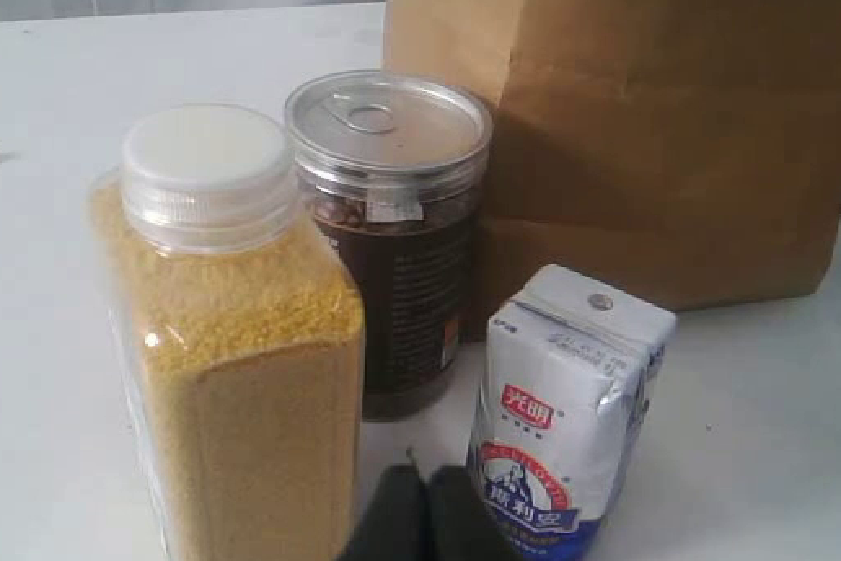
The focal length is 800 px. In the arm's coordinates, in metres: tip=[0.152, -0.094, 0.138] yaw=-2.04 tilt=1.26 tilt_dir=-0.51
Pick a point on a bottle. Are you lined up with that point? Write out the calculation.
Bottle: at (232, 364)
Where the gripper would land if it went straight down: below the picture
Error right in the picture: about -0.039 m
Error up in the picture: about 0.055 m
Picture right, in the arm's axes = (cos(yaw), sin(yaw)) = (cos(-2.04), sin(-2.04)) = (-0.452, -0.892)
Picture up, in the arm's axes = (-sin(yaw), cos(yaw)) = (0.892, -0.452)
Move = error right * picture right + error up * picture up = -0.039 * (-0.452, -0.892) + 0.055 * (0.892, -0.452) = (0.067, 0.010) m
Goal = tip + move = (0.152, -0.094) + (0.067, 0.010) = (0.219, -0.084) m
Distance to move = sqrt(0.067^2 + 0.010^2) = 0.068 m
Lined up (within 0.02 m)? 0.068 >= 0.02, so no
